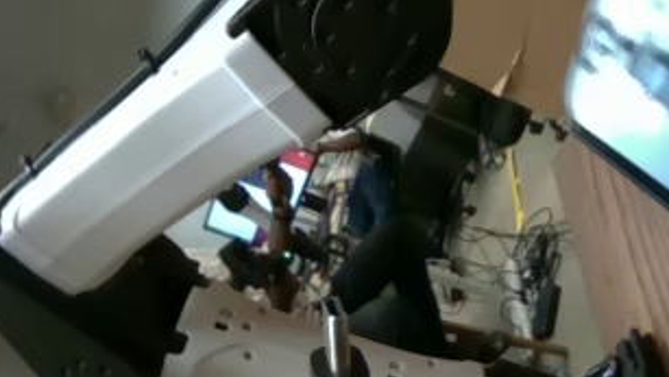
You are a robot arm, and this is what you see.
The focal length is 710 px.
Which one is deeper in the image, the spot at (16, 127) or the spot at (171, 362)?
the spot at (16, 127)
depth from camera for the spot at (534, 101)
34.8 inches
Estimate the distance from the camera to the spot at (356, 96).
10.1 inches
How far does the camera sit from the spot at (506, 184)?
124.7 inches
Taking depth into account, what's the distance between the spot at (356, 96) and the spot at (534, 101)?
26.6 inches
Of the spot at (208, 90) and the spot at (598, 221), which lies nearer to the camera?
the spot at (208, 90)
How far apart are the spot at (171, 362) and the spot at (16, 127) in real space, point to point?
155.6 inches
